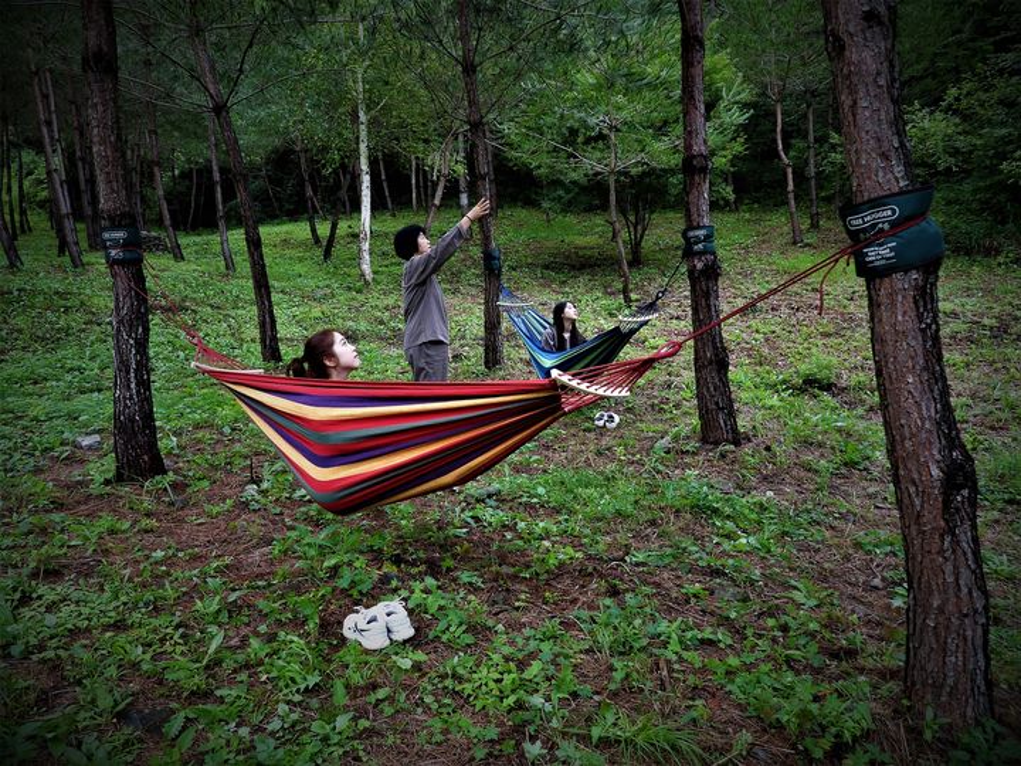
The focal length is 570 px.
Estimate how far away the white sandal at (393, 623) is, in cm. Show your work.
Opposite edges: (384, 601), (408, 639)
Real size ≈ 17.1 cm
Size in the image = √((408 - 384)² + (639 - 601)²) = 45 px
Distance from the camera = focal length × real size / size in the image = 570 × 17.1 / 45 = 216.6 cm
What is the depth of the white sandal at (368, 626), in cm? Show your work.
Opposite edges: (341, 629), (386, 629)
Real size ≈ 16.8 cm
Size in the image = 386 - 341 = 45 px
Distance from the camera = focal length × real size / size in the image = 570 × 16.8 / 45 = 212.8 cm
